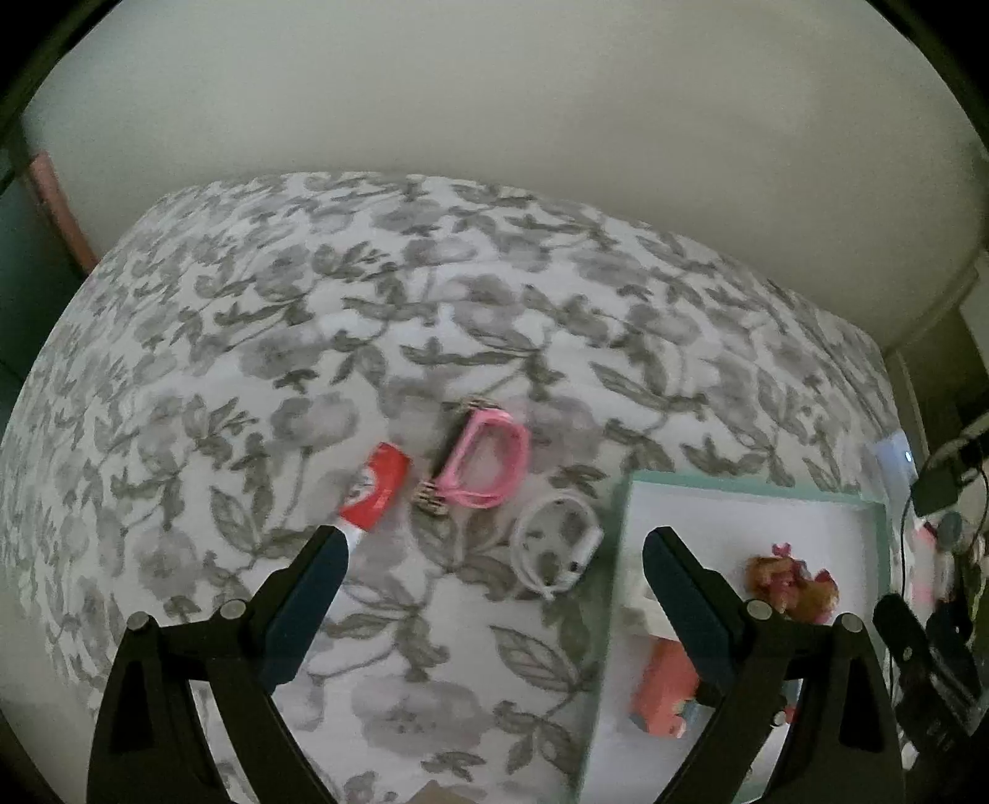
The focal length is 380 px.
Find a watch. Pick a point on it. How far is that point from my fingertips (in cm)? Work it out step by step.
Where the fingertips would meet: pixel (492, 524), depth ≈ 13.1 cm
Watch: pixel (559, 545), depth ≈ 22.0 cm
Forward = object depth - fingertip depth = 22.0 - 13.1 = 8.9 cm
Right of the fingertips ≈ 4.0 cm
Down from the fingertips ≈ 3.8 cm
Distance = √(forward² + right² + down²) = √(8.9² + 4.0² + 3.8²) = 10.5 cm
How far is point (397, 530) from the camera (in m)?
0.218
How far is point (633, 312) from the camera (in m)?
0.302
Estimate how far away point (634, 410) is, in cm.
26.0
